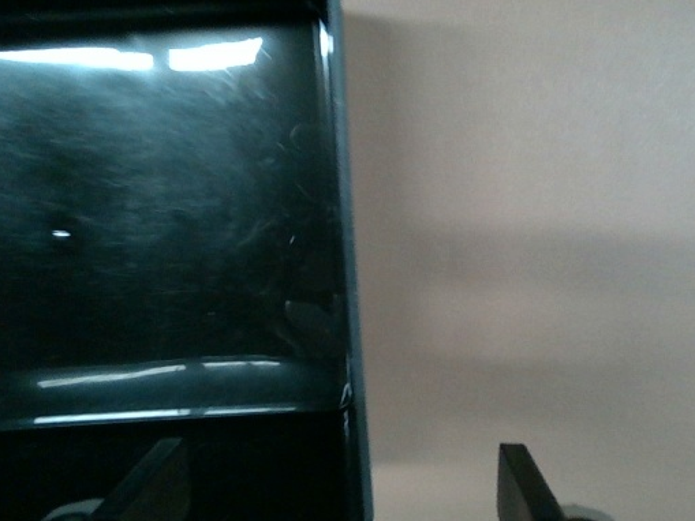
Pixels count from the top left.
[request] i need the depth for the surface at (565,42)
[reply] roughly 0.267 metres
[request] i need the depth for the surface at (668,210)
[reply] roughly 0.282 metres
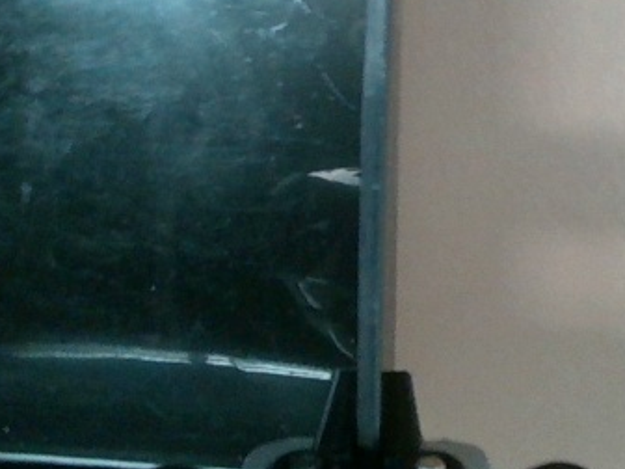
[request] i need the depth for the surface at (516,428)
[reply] roughly 0.238 metres
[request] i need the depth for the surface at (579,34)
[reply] roughly 0.200 metres
